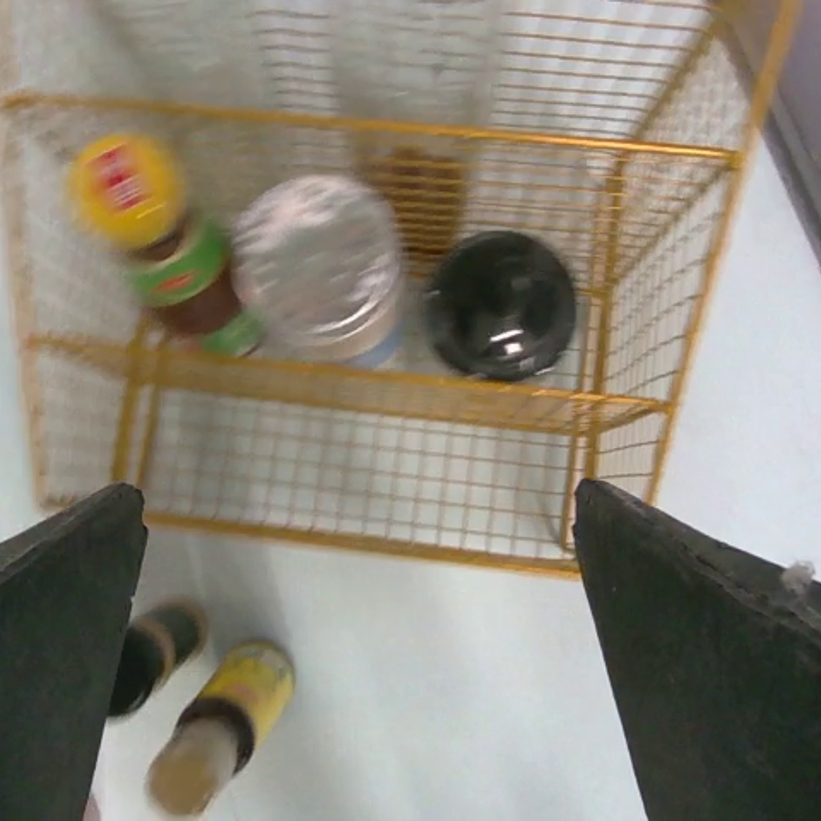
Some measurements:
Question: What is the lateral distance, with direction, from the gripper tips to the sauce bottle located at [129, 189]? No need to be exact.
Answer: 7cm left

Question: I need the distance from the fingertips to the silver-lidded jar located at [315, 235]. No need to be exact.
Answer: about 13cm

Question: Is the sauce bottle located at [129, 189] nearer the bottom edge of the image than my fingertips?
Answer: no

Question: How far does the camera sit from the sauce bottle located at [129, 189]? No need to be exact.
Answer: about 22cm

